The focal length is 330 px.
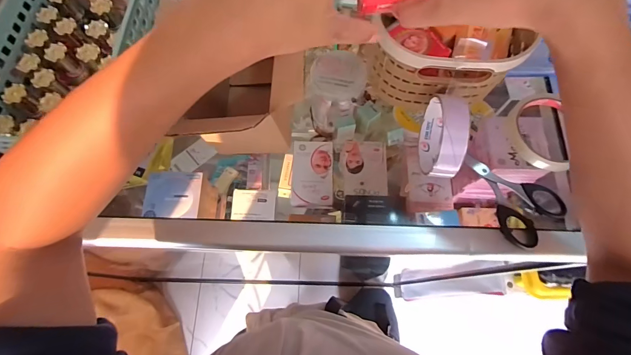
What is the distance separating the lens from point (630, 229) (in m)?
0.235

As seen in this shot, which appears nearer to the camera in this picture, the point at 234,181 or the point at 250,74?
the point at 250,74

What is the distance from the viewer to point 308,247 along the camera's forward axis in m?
0.509

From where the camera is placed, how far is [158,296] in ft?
4.249

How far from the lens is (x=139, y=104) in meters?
0.189

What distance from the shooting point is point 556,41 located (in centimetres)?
19.9

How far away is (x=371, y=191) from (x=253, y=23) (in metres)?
0.401

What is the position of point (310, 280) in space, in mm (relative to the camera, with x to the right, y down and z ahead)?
(-20, 410, 1333)

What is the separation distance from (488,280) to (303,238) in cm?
34.2

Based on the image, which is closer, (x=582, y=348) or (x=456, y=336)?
(x=582, y=348)

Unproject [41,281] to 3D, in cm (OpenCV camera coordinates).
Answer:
(-17.5, 6.6, 21.3)

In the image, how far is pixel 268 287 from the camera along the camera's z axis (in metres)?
1.330

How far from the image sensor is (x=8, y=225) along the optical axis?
0.692 feet

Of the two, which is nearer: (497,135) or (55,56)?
(55,56)

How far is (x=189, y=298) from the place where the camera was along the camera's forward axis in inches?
51.82

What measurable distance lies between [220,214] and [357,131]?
277mm

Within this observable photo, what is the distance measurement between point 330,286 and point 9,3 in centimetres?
121.9

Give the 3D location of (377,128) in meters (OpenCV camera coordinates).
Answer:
(0.112, -0.089, 0.606)

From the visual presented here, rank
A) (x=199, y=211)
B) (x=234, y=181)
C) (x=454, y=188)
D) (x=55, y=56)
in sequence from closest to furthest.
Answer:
(x=55, y=56), (x=199, y=211), (x=454, y=188), (x=234, y=181)

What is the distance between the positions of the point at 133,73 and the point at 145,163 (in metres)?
0.367

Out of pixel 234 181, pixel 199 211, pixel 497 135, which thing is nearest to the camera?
pixel 497 135

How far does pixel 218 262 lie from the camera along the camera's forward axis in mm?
1352

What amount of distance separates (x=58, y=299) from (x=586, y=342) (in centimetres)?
37.0
